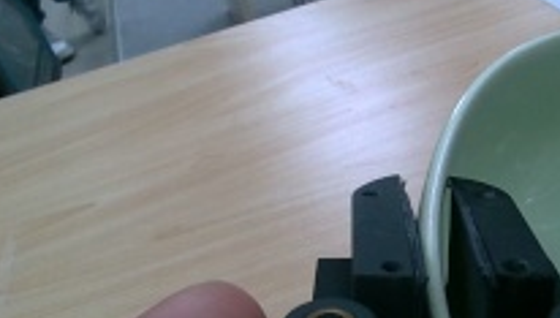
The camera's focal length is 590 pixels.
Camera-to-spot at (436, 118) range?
0.371 m
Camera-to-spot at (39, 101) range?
0.522 m
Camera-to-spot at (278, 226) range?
0.330 m
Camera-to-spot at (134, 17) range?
2.403 m
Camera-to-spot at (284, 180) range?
0.361 m
